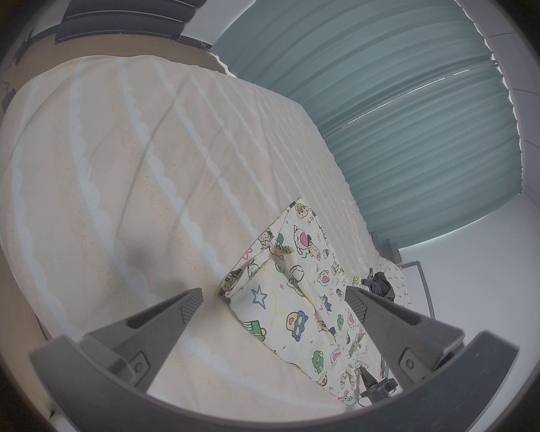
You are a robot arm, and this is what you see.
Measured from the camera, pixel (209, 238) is 16.8 cm away.
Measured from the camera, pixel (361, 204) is 151.4 cm away.
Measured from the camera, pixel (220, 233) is 18.2 cm away.
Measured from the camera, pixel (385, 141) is 109.3 cm away.
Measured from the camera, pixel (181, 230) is 14.6 cm away.
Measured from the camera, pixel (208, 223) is 17.5 cm away.
